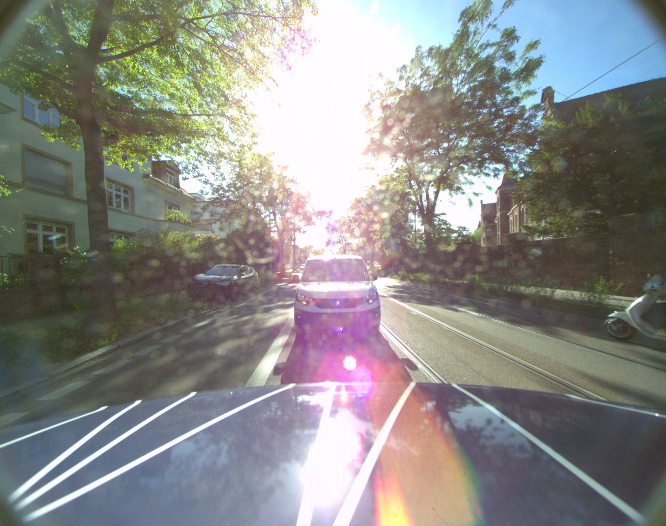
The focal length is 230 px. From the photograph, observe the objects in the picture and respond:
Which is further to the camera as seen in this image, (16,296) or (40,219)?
(40,219)

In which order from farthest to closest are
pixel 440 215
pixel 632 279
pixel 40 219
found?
pixel 440 215, pixel 40 219, pixel 632 279

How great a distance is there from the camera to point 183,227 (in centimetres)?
2007

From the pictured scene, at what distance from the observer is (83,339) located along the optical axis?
4.73 metres

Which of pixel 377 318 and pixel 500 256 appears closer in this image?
pixel 377 318

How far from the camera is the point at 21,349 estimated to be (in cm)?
398

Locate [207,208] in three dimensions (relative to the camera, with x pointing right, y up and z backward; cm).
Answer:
(-894, 403, -1655)

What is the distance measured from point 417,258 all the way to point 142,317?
79.2 feet

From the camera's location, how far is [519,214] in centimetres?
4241

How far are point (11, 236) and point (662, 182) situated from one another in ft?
95.2

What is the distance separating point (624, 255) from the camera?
799 centimetres

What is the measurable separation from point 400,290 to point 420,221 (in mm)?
5089

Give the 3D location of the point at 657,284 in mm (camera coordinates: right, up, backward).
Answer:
(10100, -581, -7314)

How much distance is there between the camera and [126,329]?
5295 millimetres

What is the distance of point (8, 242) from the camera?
9.86m

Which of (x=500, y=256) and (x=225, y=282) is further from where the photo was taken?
(x=500, y=256)

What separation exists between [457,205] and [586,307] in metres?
13.8

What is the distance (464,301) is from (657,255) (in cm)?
556

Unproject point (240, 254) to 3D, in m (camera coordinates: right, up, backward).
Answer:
(-11.11, 1.26, -27.68)

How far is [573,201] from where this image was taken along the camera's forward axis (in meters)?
12.2

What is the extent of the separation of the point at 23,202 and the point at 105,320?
10.8m

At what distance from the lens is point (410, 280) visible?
1860cm

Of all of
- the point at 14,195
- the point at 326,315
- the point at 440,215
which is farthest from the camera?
the point at 440,215
